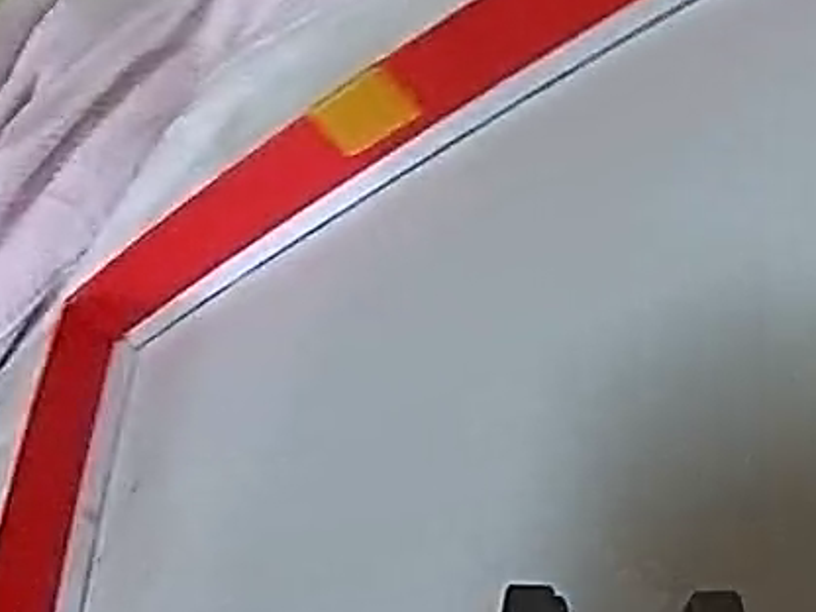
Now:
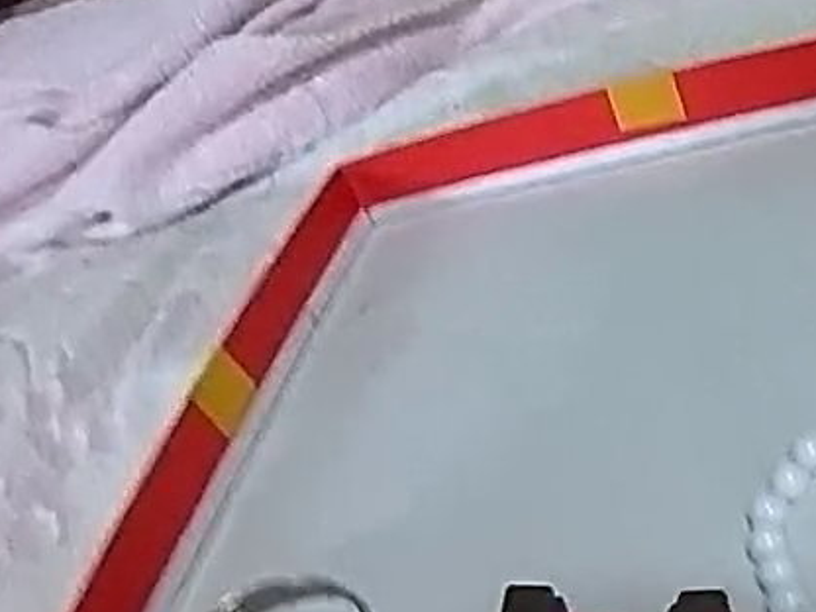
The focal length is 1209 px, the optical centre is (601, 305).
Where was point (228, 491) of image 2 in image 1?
out of view
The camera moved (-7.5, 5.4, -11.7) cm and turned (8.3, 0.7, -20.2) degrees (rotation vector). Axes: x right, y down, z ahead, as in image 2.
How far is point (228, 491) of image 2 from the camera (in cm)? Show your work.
In image 1: out of view, so can't triangulate
Estimated depth ≈ 36.0 cm
